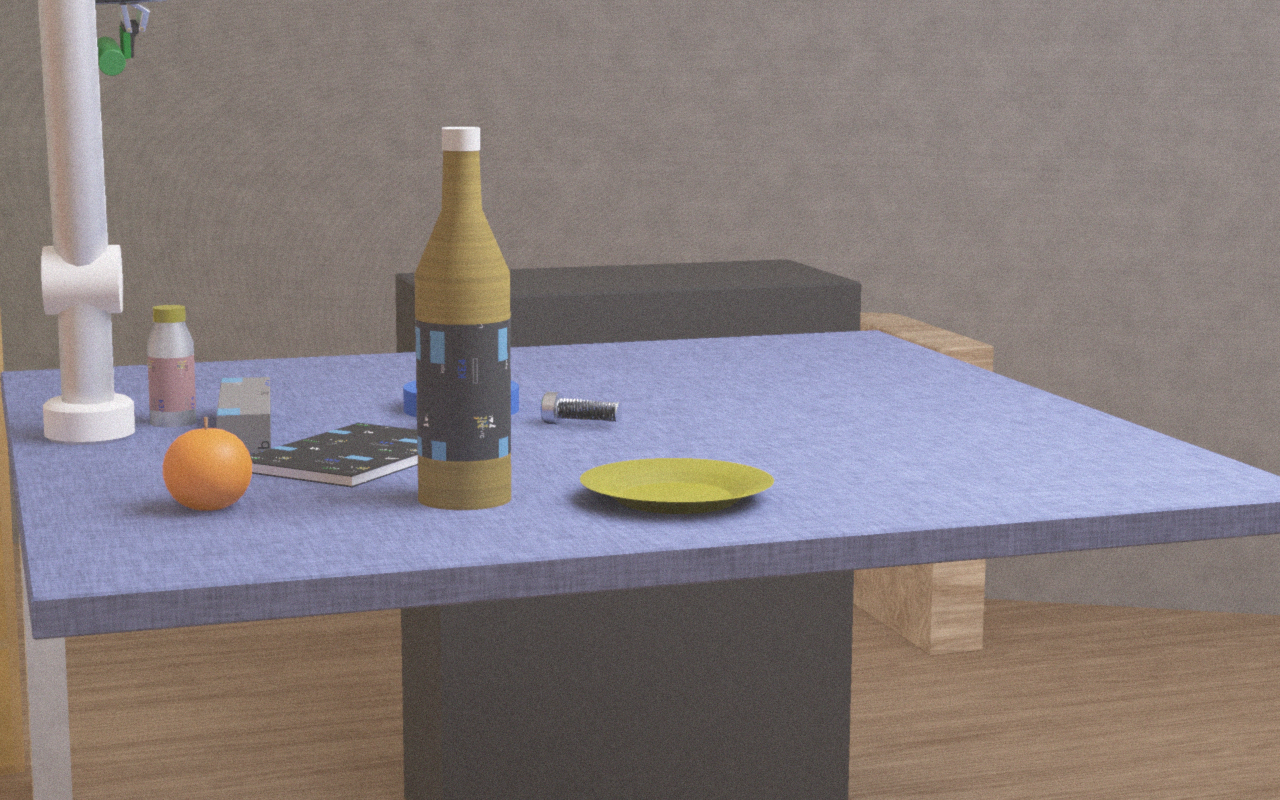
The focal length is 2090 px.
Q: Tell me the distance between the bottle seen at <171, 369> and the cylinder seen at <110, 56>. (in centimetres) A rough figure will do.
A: 56 centimetres
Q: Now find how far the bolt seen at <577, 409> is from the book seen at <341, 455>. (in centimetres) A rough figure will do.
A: 27 centimetres
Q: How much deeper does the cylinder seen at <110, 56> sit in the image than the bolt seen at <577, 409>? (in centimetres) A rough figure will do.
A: 38 centimetres
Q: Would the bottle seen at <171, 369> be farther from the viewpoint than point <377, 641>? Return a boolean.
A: false
